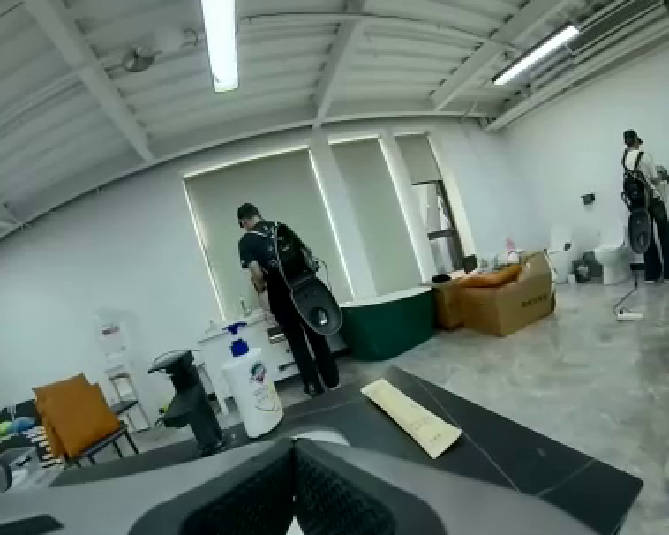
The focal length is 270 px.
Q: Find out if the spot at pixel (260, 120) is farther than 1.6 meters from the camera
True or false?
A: true
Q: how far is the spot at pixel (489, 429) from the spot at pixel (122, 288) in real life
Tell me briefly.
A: approx 3.3 meters
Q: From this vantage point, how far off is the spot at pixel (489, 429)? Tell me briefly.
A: About 0.3 meters.
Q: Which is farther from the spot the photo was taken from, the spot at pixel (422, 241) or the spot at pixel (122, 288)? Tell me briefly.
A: Farther: the spot at pixel (422, 241)
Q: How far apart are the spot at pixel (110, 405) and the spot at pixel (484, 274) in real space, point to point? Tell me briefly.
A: Roughly 4.2 meters in a straight line.
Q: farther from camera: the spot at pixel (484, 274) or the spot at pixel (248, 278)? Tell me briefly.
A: Looks like the spot at pixel (248, 278).
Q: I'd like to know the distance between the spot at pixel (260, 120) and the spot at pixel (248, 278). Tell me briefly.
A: About 1.8 meters apart.
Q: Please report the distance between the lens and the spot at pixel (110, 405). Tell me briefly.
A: Roughly 2.1 meters from the viewpoint.
